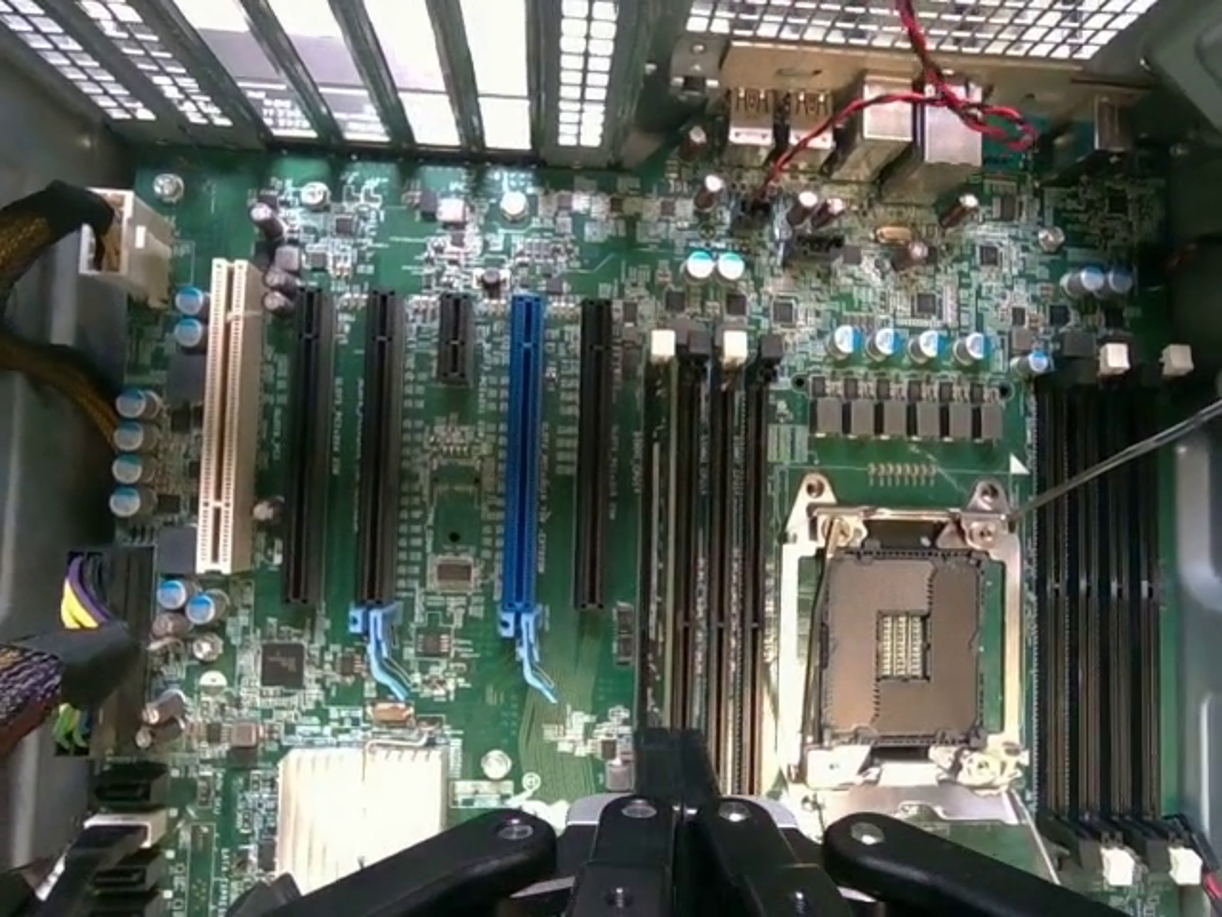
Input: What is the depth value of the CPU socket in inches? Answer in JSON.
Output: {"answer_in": 9.0}
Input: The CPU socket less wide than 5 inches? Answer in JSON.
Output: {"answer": true}
